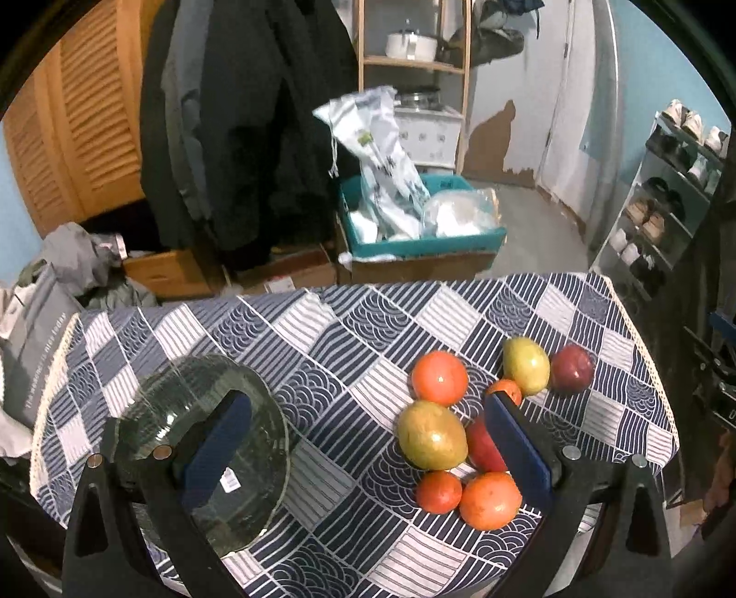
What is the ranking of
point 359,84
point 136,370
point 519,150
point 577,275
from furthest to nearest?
point 519,150 > point 359,84 > point 577,275 > point 136,370

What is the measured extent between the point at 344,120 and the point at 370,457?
1.739 feet

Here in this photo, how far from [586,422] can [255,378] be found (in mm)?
442

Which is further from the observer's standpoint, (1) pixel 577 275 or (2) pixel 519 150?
(2) pixel 519 150

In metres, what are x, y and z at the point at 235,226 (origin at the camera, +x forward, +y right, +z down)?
(0.536, -0.277, -0.179)

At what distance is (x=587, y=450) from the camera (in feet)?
0.84

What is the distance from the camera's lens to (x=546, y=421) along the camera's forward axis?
298 millimetres

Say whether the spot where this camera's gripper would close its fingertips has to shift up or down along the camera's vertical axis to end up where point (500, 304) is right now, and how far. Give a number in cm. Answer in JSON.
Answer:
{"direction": "up", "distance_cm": 4.3}

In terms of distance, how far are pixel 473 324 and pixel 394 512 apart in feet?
0.90

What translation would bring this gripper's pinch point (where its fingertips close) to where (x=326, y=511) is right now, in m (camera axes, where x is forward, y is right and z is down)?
(0.086, -0.037, 0.156)

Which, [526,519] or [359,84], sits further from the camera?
[359,84]

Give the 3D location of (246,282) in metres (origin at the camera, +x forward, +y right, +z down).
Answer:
(0.769, -0.346, -0.080)

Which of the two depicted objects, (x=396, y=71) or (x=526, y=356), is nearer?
(x=526, y=356)

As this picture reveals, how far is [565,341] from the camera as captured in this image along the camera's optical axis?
0.38 m

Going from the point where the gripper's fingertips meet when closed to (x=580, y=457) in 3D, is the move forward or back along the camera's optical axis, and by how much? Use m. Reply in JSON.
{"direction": "back", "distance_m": 0.073}

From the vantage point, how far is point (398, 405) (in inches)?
12.29

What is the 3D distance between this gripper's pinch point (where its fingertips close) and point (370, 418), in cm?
18.3

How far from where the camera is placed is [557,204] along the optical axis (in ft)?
4.70

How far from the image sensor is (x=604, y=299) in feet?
1.33

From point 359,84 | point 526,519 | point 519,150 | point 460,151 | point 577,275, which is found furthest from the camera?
point 519,150

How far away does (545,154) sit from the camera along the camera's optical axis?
4.543ft

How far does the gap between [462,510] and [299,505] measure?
159 mm

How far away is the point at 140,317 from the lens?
0.36m

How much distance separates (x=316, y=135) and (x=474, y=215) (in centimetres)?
38.4

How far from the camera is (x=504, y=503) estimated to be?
7.46 inches

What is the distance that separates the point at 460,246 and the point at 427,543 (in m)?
0.53

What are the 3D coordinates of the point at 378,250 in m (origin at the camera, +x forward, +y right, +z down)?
(0.534, 0.025, -0.116)
